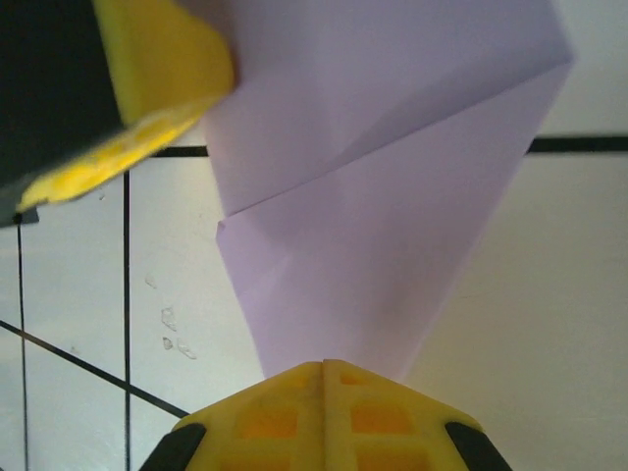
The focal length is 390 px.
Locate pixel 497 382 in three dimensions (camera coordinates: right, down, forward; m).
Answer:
(0.043, 0.033, 0.090)

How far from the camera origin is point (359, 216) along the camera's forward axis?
0.10 m

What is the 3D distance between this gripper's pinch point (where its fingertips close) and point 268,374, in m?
0.04

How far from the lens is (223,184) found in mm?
130

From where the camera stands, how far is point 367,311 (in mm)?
106

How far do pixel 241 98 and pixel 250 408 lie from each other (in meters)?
0.09

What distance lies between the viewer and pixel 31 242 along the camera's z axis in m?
0.21

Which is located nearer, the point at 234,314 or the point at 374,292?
the point at 374,292

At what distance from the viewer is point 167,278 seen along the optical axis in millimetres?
149

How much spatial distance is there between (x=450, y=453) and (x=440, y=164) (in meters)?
0.06

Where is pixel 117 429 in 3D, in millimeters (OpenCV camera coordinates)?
(-90, 87, 176)

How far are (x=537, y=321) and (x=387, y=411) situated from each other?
0.133 ft

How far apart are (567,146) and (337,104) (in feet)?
0.18

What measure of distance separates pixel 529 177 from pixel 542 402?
0.164 feet

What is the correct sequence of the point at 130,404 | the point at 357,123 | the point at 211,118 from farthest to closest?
the point at 130,404, the point at 211,118, the point at 357,123

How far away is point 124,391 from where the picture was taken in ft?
0.56

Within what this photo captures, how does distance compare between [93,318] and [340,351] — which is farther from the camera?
[93,318]

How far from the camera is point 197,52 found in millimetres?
100

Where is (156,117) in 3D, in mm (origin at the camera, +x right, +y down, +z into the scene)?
(-36, -28, 89)

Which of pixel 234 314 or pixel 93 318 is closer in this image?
pixel 234 314

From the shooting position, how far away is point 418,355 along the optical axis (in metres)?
0.10

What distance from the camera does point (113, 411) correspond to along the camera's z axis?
176 millimetres

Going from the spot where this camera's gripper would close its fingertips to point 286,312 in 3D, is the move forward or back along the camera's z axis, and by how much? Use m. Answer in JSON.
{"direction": "forward", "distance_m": 0.027}

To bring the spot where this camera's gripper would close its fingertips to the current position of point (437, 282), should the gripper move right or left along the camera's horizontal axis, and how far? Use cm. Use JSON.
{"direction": "right", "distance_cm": 2.8}

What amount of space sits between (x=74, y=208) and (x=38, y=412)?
4.93 inches

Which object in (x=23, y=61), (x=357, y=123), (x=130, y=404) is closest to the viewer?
(x=23, y=61)

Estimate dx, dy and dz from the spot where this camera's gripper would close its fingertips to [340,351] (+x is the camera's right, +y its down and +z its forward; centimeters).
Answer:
(0.6, -0.2, 1.8)
